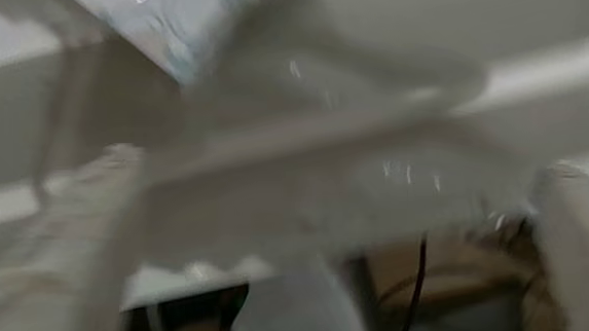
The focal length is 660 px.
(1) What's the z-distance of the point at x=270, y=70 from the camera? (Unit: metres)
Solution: 0.339 metres.
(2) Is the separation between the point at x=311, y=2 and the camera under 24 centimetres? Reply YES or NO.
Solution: NO.
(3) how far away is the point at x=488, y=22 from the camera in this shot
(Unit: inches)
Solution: 13.2 inches.
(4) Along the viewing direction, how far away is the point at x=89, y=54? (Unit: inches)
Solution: 15.3 inches.
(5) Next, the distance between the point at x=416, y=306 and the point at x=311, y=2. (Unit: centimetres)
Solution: 80.6 centimetres.
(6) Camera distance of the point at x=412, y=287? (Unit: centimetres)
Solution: 107.7 centimetres.
